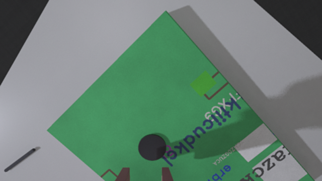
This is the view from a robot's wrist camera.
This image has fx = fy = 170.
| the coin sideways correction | Right: 4mm. |
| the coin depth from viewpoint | 135mm. |
